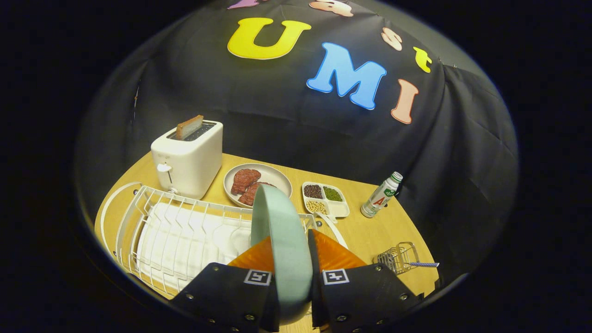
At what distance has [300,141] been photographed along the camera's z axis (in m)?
0.671

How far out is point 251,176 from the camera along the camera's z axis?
1.460ft

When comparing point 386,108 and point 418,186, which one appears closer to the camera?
point 386,108

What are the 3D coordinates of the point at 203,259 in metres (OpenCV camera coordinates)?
(-0.184, 0.189, 0.196)

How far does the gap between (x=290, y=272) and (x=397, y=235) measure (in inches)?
20.56

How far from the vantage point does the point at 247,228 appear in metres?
0.303

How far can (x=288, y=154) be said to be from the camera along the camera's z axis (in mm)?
698

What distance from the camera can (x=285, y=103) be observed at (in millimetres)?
562

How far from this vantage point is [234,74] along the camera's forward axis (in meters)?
0.444

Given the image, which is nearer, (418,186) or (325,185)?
(325,185)

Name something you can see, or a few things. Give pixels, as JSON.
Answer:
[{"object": "spoon", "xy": [423, 264]}, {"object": "small wire basket", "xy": [398, 257]}, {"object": "white wire dish rack", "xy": [185, 231]}]

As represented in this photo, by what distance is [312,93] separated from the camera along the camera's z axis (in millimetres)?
552

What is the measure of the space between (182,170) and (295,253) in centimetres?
28.6

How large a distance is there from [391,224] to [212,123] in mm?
710

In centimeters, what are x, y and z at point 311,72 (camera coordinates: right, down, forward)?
(4.5, -47.6, 49.5)

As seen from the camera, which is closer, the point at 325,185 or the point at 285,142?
the point at 325,185

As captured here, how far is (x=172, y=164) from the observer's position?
0.220 m

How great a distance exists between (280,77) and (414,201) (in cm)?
109.9
